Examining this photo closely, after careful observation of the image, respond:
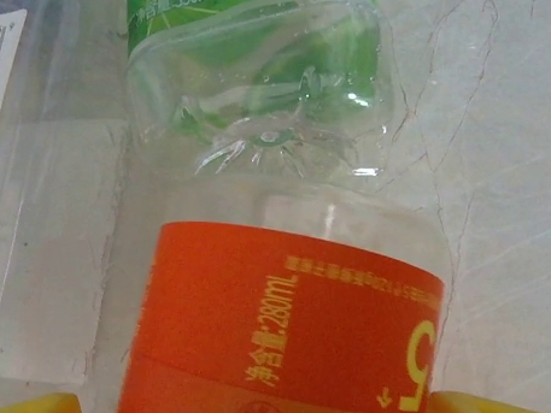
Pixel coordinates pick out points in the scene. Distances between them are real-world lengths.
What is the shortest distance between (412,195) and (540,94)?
4.6 cm

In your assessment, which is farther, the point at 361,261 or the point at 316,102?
the point at 316,102

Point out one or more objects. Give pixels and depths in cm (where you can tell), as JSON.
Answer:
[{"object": "orange-label bottle", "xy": [280, 360], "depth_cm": 6.4}, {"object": "green-label bottle", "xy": [233, 22], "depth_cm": 9.5}, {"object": "clear bottle", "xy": [274, 299]}]

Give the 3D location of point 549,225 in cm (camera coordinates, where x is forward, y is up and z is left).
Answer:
(12.5, -0.5, -7.0)

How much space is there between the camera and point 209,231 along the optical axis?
72mm

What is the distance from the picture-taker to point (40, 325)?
0.460 feet

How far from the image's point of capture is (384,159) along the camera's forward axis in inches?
5.46

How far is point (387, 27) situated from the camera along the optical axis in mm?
154

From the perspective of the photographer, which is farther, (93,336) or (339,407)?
(93,336)

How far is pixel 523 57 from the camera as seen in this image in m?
0.142

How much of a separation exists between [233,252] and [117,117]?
0.360 feet

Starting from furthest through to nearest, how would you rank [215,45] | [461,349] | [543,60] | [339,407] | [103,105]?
1. [103,105]
2. [543,60]
3. [461,349]
4. [215,45]
5. [339,407]

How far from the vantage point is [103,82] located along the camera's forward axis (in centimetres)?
16.8

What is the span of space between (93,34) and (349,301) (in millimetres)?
154

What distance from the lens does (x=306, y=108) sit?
99 mm

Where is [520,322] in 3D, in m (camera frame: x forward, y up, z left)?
(0.118, -0.029, -0.060)

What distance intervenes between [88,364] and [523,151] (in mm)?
137

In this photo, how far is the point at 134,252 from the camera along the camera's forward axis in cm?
14.3
